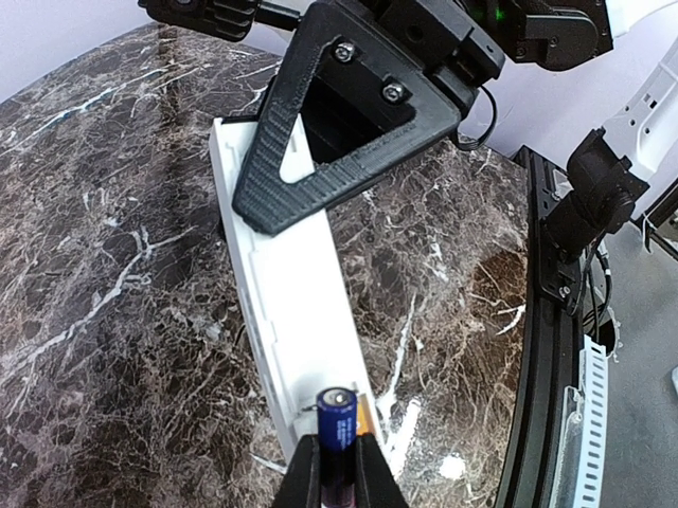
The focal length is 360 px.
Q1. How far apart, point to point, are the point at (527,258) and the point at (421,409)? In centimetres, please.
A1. It comes to 22.7 cm.

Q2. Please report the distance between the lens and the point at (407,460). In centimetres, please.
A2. 22.1 cm from the camera.

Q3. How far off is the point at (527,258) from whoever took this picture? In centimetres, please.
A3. Depth: 37.0 cm.

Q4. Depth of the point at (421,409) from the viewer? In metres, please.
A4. It's 0.246 m away.

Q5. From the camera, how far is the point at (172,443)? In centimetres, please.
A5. I'd estimate 19.4 cm.

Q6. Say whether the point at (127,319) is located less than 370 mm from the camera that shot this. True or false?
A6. true

